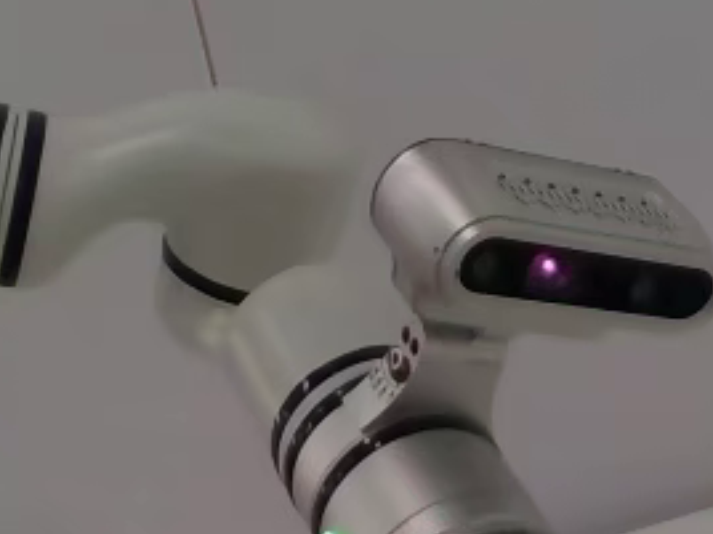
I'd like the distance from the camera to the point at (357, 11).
Its depth is about 89 centimeters.
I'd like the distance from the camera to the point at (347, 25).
Its depth is about 89 centimeters.
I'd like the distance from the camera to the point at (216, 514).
Its depth is about 90 centimeters.
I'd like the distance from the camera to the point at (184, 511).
Its depth is about 90 centimeters.
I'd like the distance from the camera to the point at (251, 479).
Its depth is about 90 centimeters.
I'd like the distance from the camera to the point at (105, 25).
Its depth is about 86 centimeters.
